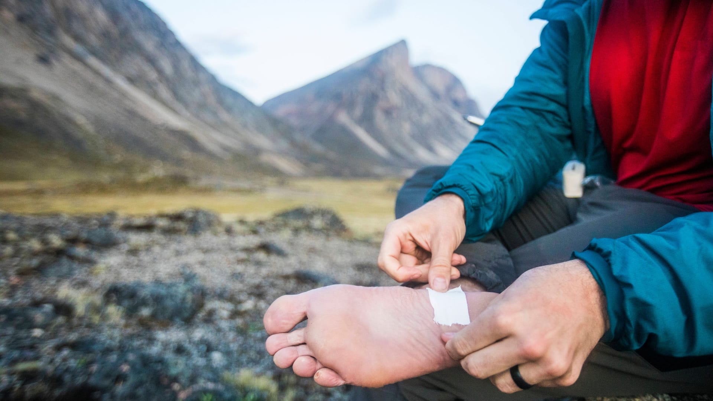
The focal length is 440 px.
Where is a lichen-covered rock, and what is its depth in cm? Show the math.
Location: (159, 299)
Edge pixels: (103, 297), (203, 299)
Size in pixels = sqrt((203 - 103)^2 + (299 - 297)^2) = 100 px
True size: about 28.0 cm
Depth = focal length * true size / size in pixels = 440 * 28.0 / 100 = 123.2 cm
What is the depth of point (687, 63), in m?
0.578
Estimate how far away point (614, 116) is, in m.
0.667
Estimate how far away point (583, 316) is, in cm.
40.9
